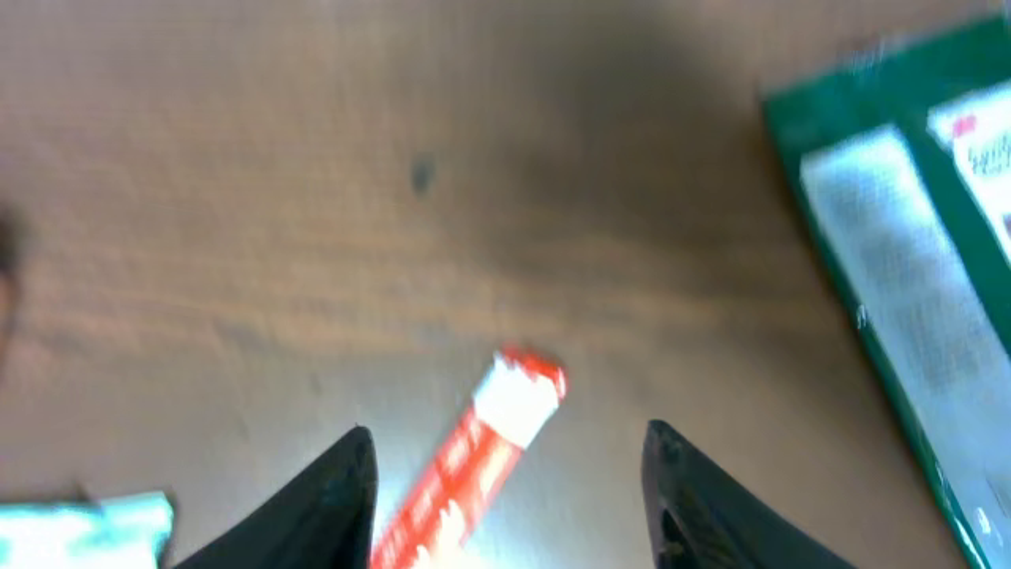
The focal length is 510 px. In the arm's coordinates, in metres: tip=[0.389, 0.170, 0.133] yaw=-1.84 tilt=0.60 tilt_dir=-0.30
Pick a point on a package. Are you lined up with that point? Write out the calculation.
Package: pixel (890, 128)
Spot straight below the gripper: (495, 412)
Error right in the image ≈ 0.194 m
Error up in the image ≈ 0.138 m
Image right, in the arm's axes = (cos(yaw), sin(yaw)) = (cos(-1.84), sin(-1.84)) = (-0.266, -0.964)
Image up, in the arm's axes = (-sin(yaw), cos(yaw)) = (0.964, -0.266)
Move = error right · image right + error up · image up = 0.194 · (-0.266, -0.964) + 0.138 · (0.964, -0.266) = (0.081, -0.224) m
New position = tip + move = (0.389, 0.170) + (0.081, -0.224) = (0.470, -0.054) m
Distance to move = √(0.081² + (-0.224)²) = 0.238 m
Lined up (within 0.02 m)? 0.238 ≥ 0.02, so no
